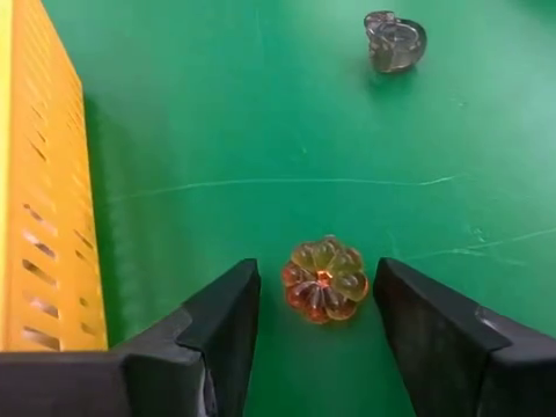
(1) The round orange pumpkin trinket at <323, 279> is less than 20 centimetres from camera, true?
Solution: Yep.
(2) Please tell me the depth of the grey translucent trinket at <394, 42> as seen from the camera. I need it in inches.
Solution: 5.4 inches.
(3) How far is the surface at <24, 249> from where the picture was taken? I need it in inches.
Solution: 3.1 inches.
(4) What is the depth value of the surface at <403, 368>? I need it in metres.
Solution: 0.088 metres.
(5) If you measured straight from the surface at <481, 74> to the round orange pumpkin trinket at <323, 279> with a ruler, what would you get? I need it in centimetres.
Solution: 10.0 centimetres.
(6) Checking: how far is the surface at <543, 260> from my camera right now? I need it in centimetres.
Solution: 10.9 centimetres.
